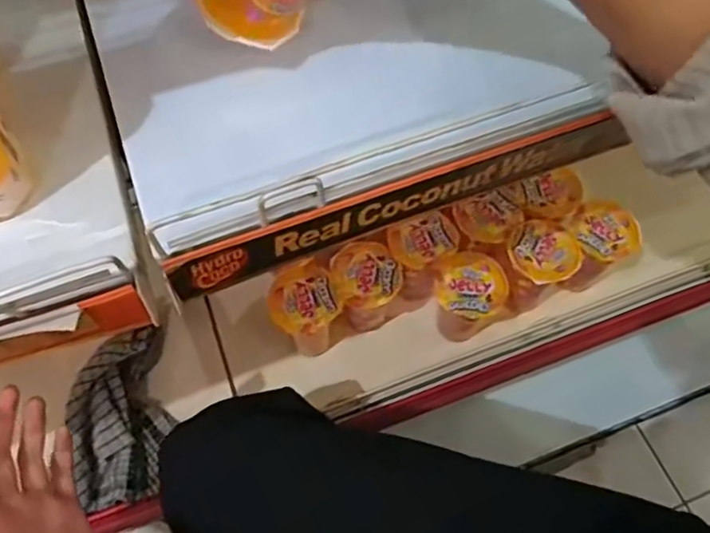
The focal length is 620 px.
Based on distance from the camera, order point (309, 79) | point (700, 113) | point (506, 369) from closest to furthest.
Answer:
point (700, 113) < point (309, 79) < point (506, 369)

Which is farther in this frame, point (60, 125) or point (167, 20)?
point (167, 20)

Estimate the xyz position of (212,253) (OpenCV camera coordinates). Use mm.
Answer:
(-83, -8, 360)

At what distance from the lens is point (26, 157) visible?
37.7cm

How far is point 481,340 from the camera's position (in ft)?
2.285

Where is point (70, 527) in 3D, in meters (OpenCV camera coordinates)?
(-0.179, 0.164, 0.391)

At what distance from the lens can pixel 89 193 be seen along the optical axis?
1.240 ft

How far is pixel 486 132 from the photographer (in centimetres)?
36.3

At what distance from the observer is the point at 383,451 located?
51.2 centimetres

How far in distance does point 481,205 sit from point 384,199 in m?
0.299

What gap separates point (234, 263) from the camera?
0.370 metres

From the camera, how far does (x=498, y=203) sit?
65.8cm

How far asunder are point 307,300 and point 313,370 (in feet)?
0.409

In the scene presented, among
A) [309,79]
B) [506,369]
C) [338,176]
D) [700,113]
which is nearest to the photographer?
[700,113]

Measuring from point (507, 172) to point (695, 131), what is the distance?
0.129m

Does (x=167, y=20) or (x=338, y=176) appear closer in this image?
(x=338, y=176)

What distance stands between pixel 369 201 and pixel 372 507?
0.263 meters

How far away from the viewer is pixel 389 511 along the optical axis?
0.497m

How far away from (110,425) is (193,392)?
9.2 centimetres

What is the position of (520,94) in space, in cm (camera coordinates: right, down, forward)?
(10.3, -10.7, 38.8)

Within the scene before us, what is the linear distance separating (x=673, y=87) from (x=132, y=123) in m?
0.317

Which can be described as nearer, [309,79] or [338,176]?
[338,176]

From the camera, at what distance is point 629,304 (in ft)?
2.219
